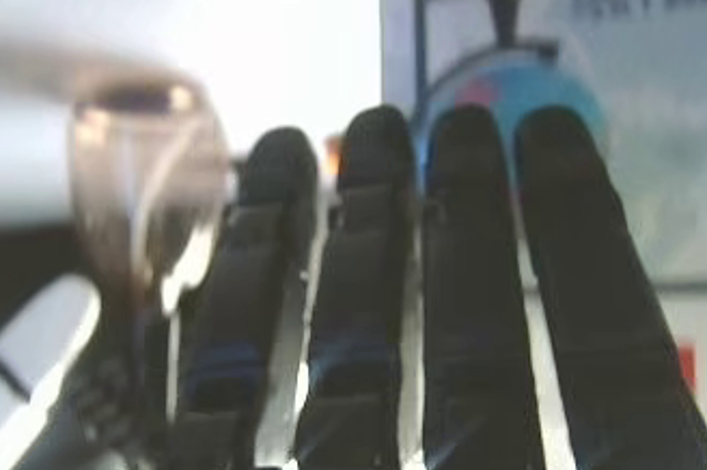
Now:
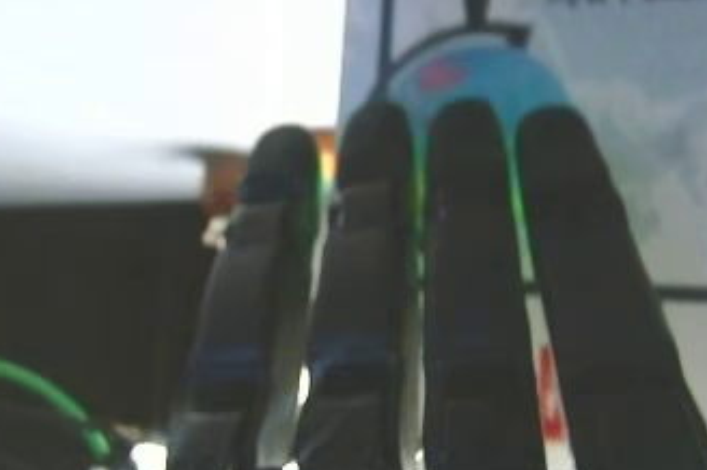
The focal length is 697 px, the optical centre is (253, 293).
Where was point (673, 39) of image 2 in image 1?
[698, 43]
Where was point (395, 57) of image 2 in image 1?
[431, 80]
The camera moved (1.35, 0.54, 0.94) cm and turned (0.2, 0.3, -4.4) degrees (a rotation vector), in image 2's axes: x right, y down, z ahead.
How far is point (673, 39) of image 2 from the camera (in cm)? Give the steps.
Same point in image 1: (698, 43)
Lens distortion: small
Corrected for the turn = (698, 43) rotated by (-0.2, -0.3, 4.4) degrees = (710, 81)
Disparity in y = 81 - 39 = 42 px
Pixels from centre = 81 - 293 = -212 px
Depth = (focal length × move down - pixels from centre × move ahead) / disparity = (697 × 0.54 - (-212) × 0.94) / 42 = (376.38 - (-199.28)) / 42 = 575.66 / 42 = 13.7 cm
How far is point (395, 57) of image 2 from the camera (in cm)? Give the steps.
Same point in image 1: (431, 80)
Lens distortion: small
Corrected for the turn = (431, 80) rotated by (-0.2, -0.3, 4.4) degrees = (443, 97)
Disparity in x = 443 - 395 = 48 px
Pixels from centre = 443 - 253 = 190 px
Depth = (focal length × move right - pixels from centre × move ahead) / disparity = (697 × 1.35 - 190 × 0.94) / 48 = (940.95 - 178.6) / 48 = 762.35 / 48 = 15.9 cm
